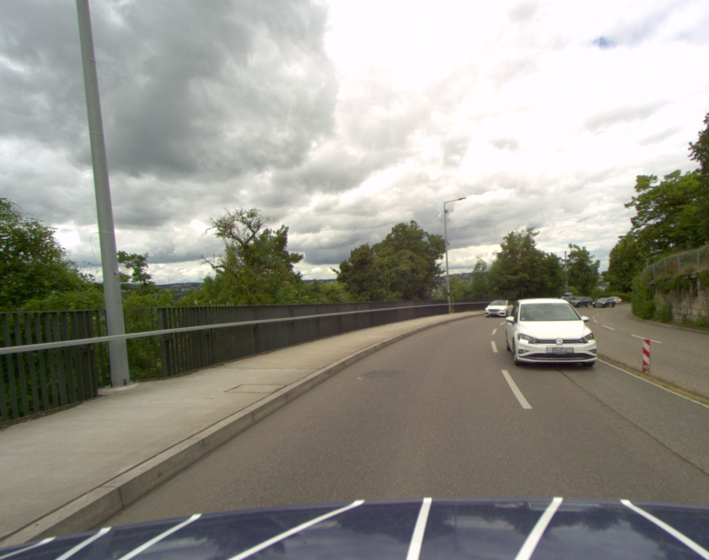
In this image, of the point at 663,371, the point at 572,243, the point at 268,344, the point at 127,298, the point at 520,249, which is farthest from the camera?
the point at 572,243

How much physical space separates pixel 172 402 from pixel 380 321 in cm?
1512

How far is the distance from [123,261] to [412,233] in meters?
24.6

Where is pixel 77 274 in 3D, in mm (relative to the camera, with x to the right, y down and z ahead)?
(-5705, -68, 9574)

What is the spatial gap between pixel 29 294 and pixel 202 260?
8147 mm

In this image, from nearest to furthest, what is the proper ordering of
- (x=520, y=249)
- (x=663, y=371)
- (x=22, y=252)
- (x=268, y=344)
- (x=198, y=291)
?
(x=663, y=371) < (x=22, y=252) < (x=268, y=344) < (x=198, y=291) < (x=520, y=249)

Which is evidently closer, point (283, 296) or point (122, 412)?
point (122, 412)

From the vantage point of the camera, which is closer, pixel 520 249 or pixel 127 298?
pixel 127 298

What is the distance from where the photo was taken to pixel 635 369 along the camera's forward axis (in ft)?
25.5

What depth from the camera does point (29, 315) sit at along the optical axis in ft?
26.5

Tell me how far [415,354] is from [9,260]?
30.2 ft

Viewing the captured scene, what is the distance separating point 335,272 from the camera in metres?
27.9

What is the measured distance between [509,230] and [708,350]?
5437cm

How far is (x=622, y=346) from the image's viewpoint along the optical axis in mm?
11675

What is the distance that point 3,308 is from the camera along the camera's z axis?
27.8 feet

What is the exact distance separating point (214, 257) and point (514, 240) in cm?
5520

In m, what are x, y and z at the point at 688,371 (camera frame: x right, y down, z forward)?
(7.53, 2.04, 7.30)

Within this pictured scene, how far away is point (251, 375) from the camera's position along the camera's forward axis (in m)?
8.52

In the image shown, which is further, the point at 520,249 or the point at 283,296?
the point at 520,249

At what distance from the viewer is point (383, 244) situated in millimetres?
37239

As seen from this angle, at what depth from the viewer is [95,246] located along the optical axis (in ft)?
22.7

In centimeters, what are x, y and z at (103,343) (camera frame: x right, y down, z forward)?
(-382, 103, 691)

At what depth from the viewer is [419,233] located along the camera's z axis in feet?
123
